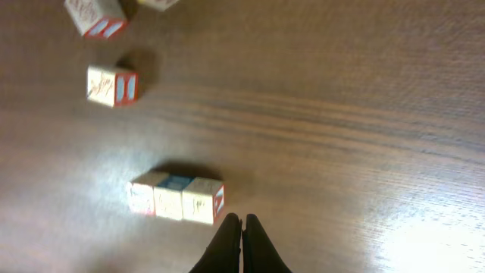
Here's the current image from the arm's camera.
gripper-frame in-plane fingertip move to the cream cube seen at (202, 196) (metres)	0.034 to the left; 0.068 down
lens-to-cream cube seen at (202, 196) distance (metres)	0.218
